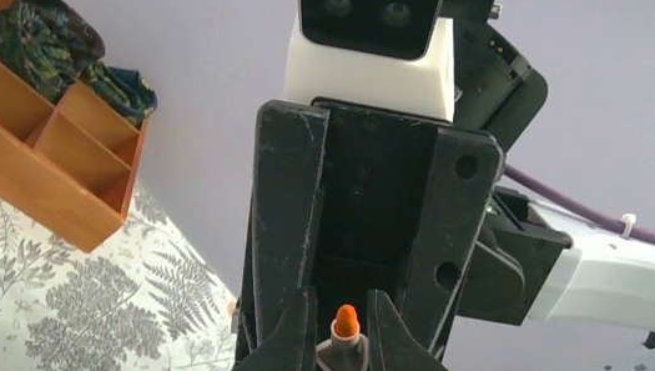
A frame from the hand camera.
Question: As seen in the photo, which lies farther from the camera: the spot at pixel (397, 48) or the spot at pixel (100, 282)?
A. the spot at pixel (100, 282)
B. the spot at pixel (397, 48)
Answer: A

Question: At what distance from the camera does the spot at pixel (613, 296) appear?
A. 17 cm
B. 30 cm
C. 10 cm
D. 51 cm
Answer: B

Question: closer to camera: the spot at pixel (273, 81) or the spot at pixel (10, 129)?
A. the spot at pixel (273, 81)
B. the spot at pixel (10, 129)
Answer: B

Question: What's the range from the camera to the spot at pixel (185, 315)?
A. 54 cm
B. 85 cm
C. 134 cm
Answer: A

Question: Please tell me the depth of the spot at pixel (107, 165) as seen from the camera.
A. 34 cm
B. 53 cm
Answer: B

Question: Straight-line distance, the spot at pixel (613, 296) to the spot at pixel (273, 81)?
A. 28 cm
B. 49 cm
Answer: B

